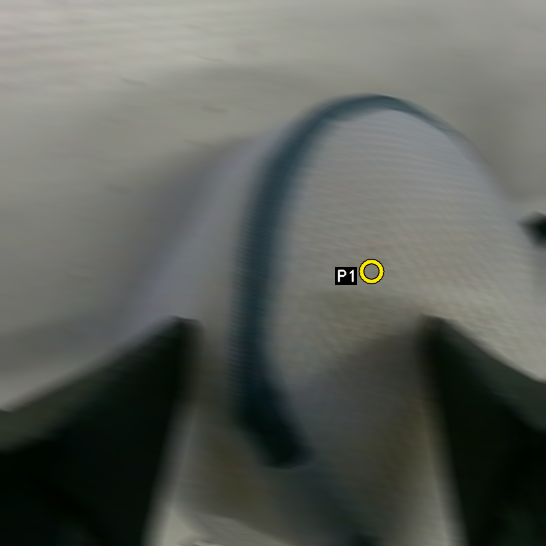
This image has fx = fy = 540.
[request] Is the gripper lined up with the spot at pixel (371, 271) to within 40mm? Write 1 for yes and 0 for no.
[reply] 1
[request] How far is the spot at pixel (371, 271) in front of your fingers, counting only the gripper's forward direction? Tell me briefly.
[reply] 6mm ahead.
